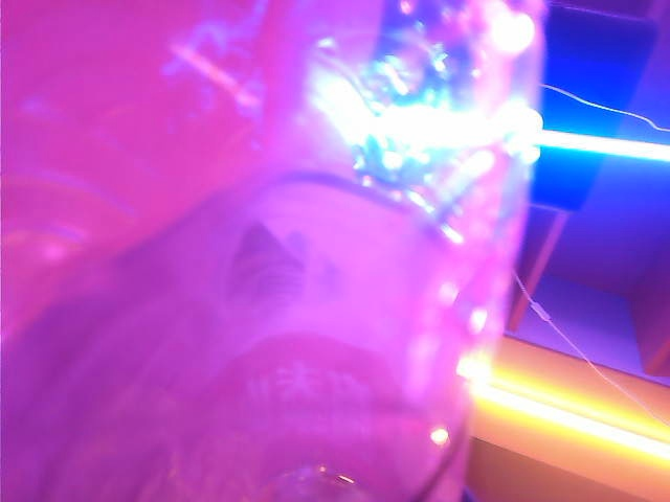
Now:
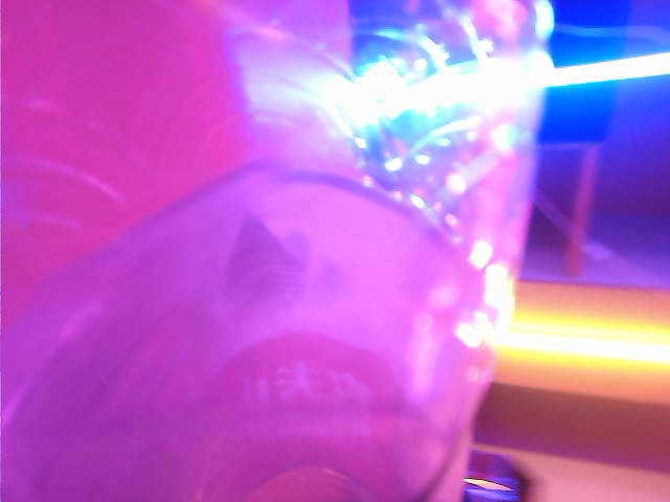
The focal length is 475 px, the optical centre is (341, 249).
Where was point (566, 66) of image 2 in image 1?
[557, 130]
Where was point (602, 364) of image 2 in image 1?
[526, 418]
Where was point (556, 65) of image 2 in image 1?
[547, 126]
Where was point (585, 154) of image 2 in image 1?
[559, 216]
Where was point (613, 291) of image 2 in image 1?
[552, 351]
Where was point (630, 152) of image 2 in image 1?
[594, 224]
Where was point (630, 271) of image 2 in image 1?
[570, 335]
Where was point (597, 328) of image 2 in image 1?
[529, 383]
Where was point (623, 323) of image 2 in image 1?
[554, 383]
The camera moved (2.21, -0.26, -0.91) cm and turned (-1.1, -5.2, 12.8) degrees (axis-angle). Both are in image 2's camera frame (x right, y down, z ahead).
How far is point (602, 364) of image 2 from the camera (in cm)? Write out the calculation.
In image 1: (526, 418)
Lens distortion: small
Without the rotation = (526, 418) rotated by (1.1, 5.2, -12.8) degrees = (610, 363)
Parallax in x = 610 - 602 = 8 px, too small to triangulate
Depth by eye ≈ 143.1 cm
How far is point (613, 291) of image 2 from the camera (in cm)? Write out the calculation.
In image 1: (552, 351)
Lens distortion: small
Without the rotation = (552, 351) rotated by (1.1, 5.2, -12.8) degrees = (622, 290)
Parallax in x = 622 - 613 = 9 px, too small to triangulate
Depth by eye ≈ 140.0 cm
